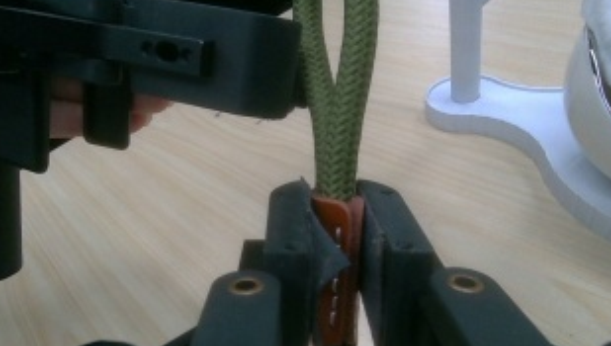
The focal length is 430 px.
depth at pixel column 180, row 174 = 35.2 centimetres
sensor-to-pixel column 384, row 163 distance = 30.7 centimetres
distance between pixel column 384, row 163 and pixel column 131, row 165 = 22.5 centimetres
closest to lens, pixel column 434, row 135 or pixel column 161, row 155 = pixel column 434, row 135
